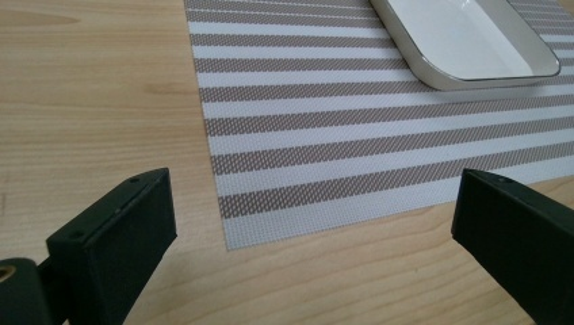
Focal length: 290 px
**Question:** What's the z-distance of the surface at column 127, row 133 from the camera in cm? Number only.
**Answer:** 14.5

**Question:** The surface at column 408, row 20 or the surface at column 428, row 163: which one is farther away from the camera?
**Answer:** surface at column 408, row 20

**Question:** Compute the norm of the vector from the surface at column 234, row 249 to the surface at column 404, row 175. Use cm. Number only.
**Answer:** 10.8

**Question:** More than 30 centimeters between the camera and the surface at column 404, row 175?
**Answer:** No.

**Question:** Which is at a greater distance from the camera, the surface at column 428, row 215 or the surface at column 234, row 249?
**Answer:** surface at column 428, row 215

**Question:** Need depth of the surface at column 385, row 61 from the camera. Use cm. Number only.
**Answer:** 22.3

